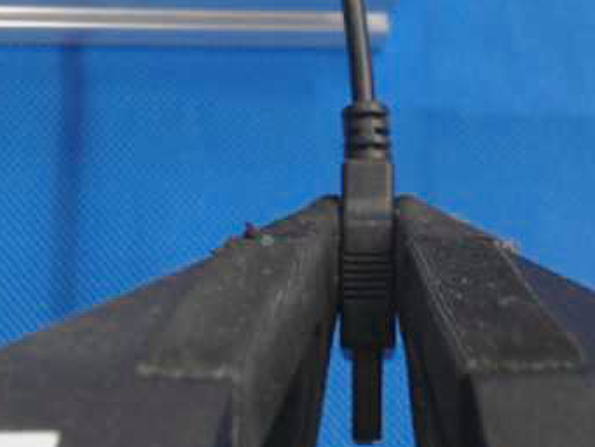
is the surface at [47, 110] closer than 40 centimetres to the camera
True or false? true
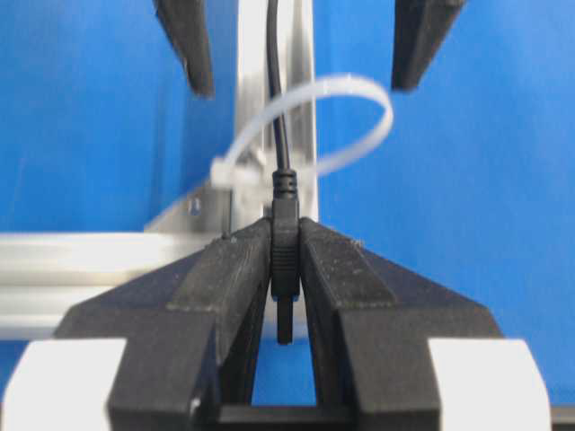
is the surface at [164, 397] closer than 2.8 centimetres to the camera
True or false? false
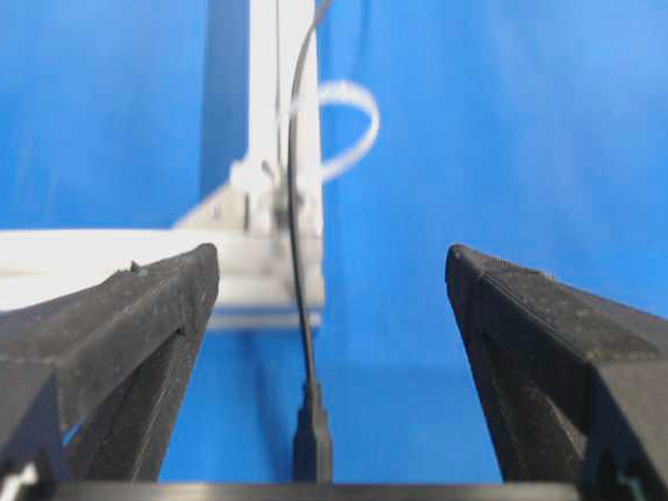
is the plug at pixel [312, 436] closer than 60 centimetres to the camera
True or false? true
